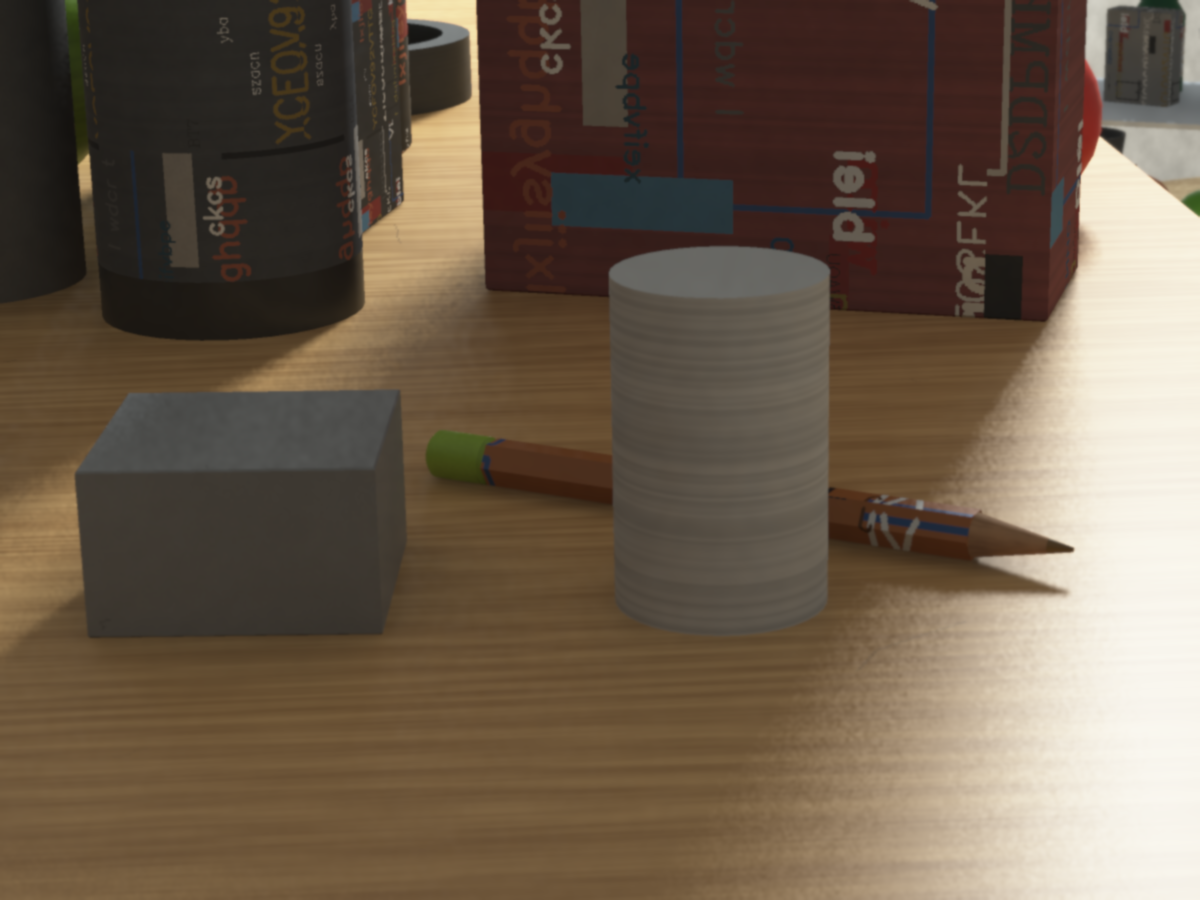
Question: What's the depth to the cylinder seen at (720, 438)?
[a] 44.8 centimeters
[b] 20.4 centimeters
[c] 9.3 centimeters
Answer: a

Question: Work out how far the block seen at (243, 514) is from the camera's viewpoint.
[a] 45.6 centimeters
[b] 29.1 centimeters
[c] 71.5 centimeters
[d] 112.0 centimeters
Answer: a

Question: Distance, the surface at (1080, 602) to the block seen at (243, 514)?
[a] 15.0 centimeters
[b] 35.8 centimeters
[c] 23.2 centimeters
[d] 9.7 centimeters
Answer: a

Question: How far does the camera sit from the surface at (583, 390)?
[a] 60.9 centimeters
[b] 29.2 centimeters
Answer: a

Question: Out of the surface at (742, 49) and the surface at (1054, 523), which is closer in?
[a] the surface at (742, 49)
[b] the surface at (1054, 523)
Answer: b

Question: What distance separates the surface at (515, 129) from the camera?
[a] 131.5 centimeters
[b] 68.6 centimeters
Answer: b

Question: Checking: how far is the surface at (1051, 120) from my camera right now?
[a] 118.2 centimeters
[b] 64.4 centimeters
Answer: b

